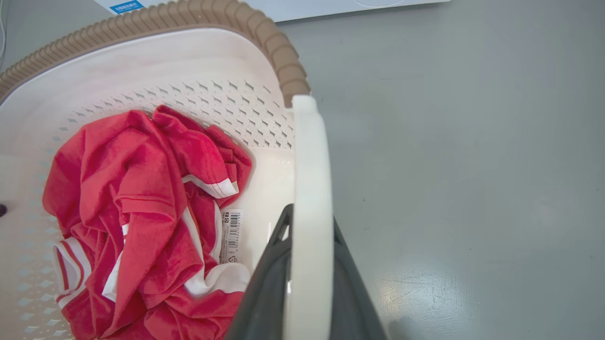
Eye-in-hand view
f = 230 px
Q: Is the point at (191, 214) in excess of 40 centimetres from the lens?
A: no
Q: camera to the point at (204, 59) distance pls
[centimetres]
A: Estimated at 12.0 centimetres.
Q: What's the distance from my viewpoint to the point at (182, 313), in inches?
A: The point at (182, 313) sits about 6.5 inches away.
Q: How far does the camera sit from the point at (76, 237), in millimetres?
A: Somewhere near 183 millimetres.
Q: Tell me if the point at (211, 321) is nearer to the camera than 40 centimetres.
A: yes
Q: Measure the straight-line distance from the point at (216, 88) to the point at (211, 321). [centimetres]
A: It's about 16.7 centimetres.
